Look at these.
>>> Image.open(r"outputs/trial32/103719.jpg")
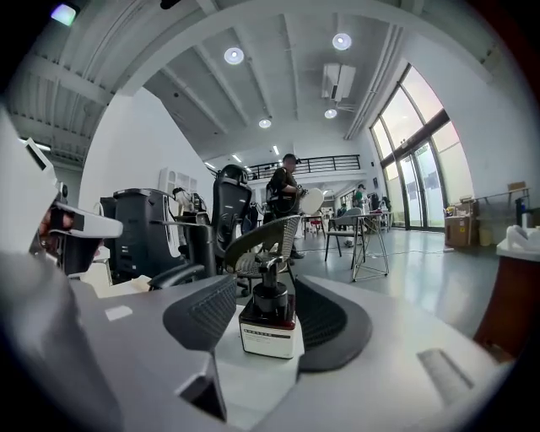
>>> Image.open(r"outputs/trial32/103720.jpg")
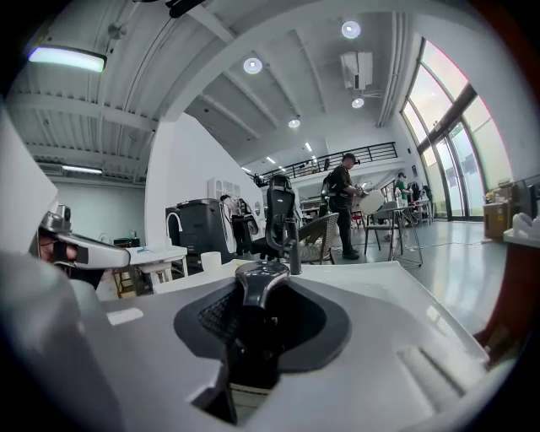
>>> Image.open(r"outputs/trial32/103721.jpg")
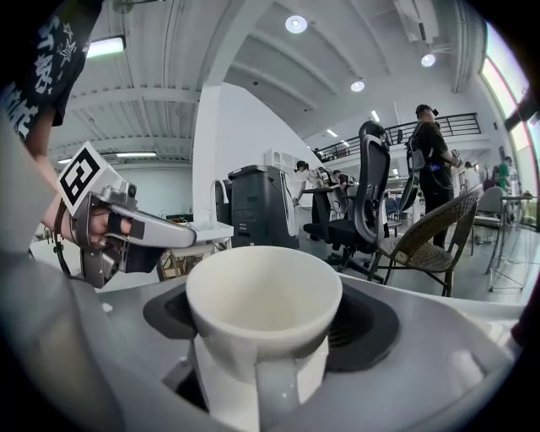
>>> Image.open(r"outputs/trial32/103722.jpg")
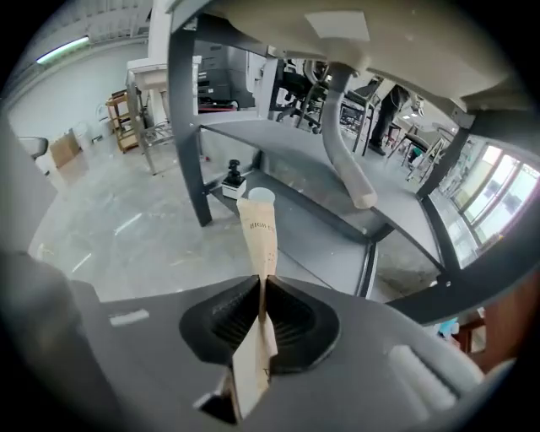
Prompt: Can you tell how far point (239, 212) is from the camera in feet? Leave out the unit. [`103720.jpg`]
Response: 8.6

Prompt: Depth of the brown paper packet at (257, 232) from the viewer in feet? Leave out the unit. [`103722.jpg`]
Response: 0.4

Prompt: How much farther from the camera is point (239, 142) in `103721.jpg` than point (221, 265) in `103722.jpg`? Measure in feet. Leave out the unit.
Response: 6.1

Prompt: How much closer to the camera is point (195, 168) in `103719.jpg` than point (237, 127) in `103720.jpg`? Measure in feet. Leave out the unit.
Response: 8.2

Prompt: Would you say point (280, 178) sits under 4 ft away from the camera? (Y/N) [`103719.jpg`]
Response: N

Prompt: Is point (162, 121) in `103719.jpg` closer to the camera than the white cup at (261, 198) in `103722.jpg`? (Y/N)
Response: N

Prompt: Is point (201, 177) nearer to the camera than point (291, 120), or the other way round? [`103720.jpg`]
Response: point (201, 177)

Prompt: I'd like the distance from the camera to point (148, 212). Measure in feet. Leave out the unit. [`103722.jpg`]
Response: 1.9

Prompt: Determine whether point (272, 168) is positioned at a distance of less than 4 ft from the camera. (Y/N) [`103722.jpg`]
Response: Y

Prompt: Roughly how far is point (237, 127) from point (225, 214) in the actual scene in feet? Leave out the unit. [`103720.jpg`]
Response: 19.5

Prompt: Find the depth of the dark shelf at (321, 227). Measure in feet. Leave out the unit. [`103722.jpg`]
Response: 1.5

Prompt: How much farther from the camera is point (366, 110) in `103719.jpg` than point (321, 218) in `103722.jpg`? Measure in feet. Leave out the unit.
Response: 8.9

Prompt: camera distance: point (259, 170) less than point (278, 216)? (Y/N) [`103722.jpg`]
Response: N

